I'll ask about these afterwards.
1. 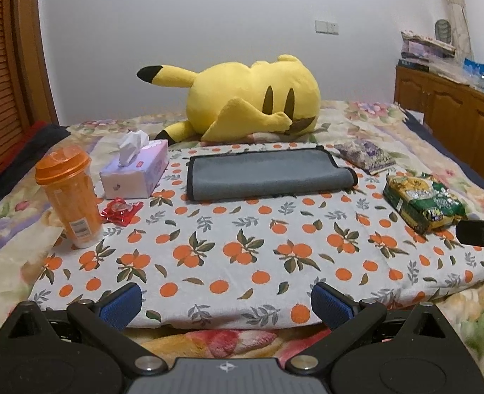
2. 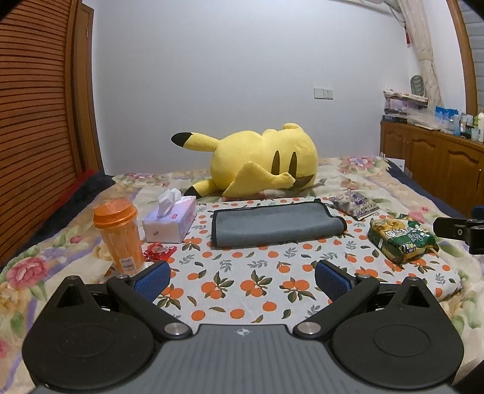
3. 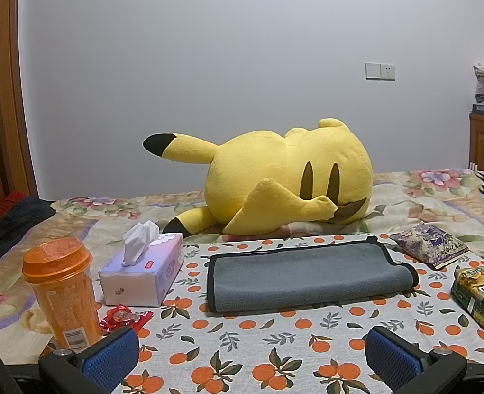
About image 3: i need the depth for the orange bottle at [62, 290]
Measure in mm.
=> 332
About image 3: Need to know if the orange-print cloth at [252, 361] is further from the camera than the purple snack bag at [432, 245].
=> No
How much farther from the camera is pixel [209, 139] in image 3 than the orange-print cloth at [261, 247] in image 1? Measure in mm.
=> 1516
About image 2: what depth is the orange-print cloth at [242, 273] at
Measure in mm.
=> 393
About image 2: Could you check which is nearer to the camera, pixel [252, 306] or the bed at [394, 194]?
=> pixel [252, 306]
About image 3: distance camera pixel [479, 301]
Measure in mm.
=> 368
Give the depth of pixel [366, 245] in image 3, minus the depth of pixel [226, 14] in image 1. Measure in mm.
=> -821
